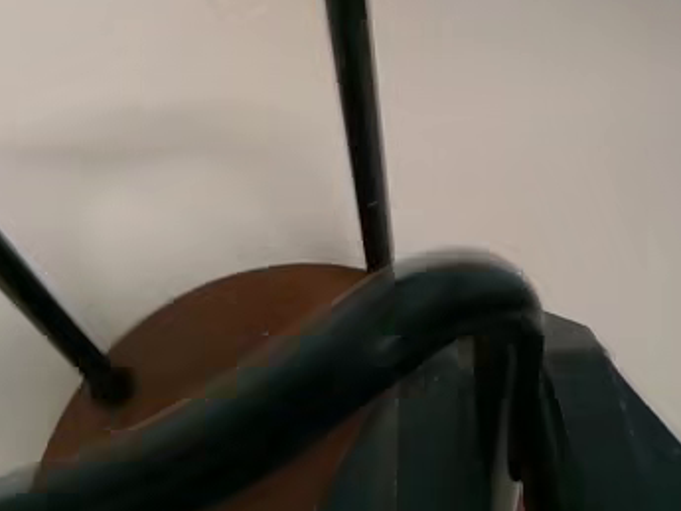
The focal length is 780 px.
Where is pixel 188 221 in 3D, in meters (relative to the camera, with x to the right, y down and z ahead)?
(-0.038, -0.009, 0.201)

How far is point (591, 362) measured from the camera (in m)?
0.077

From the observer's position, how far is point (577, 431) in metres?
0.069

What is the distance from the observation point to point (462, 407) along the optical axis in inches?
2.87

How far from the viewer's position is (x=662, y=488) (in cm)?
6.5

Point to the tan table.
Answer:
[553, 103]

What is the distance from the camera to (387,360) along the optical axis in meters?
0.071

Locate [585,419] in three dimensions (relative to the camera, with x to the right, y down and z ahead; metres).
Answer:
(0.023, 0.015, 0.070)

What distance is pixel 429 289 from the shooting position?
0.072 m

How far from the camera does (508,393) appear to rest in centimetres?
7.9

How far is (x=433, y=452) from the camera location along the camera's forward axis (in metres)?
0.068
